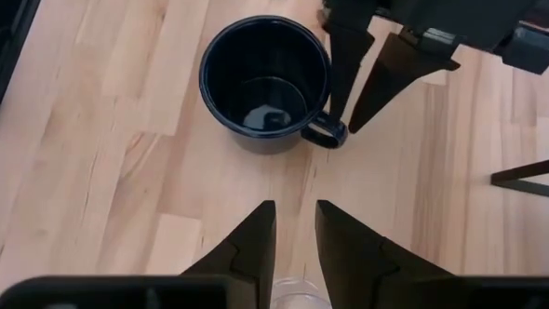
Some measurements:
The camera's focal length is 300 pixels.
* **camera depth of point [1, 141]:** 30.8 centimeters.
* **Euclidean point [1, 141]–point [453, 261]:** 46.8 centimeters.
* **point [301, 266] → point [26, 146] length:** 30.4 centimeters.
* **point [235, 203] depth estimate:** 29.5 centimeters.
